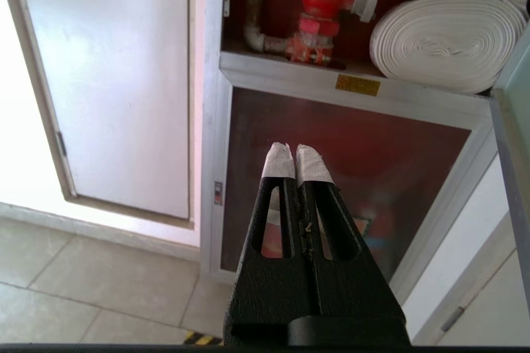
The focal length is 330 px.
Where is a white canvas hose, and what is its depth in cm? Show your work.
Position in the image: (445, 36)
Endpoints: (379, 23), (511, 49)
Size in pixels = √((511 − 379)² + (49 − 23)²) = 135 px
True size ≈ 26.4 cm
Depth = focal length × true size ÷ size in pixels = 330 × 26.4 ÷ 135 = 64.5 cm
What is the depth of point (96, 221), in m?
1.440
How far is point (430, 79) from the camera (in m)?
0.724
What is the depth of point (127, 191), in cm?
134.5
